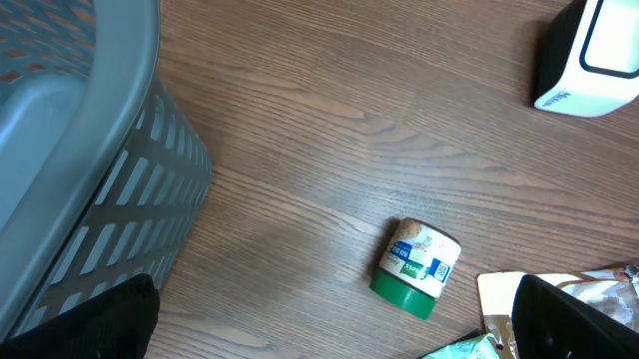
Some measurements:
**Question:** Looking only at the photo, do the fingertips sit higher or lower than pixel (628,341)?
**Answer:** In the photo, the fingertips appear higher than pixel (628,341).

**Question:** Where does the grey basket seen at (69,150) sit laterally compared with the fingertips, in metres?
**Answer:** Approximately 0.078 metres to the left.

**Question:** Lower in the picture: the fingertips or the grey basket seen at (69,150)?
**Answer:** The fingertips are lower in the picture.

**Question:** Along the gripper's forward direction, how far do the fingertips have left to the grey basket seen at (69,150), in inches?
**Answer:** Approximately 0.9 inches.

